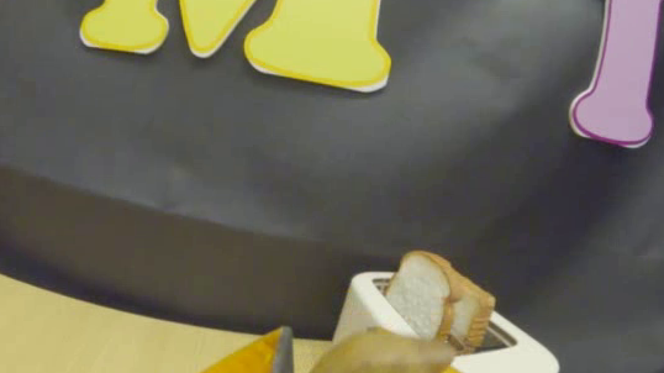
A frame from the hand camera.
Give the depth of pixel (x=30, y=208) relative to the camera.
The depth is 38.8 centimeters.
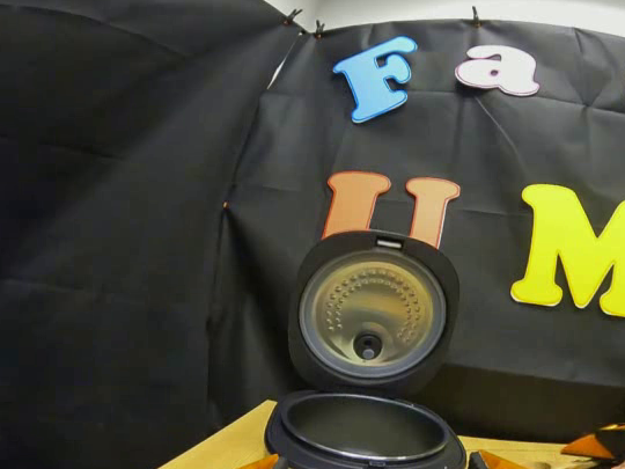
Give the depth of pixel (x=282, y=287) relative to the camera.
The depth is 84.9 centimeters.
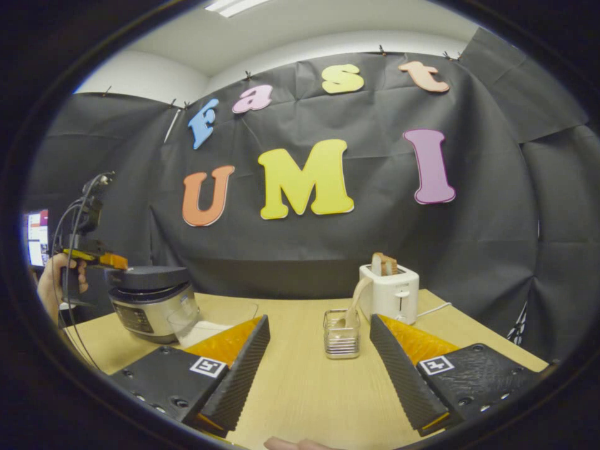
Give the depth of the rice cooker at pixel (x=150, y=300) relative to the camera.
The depth is 35.4 centimeters.
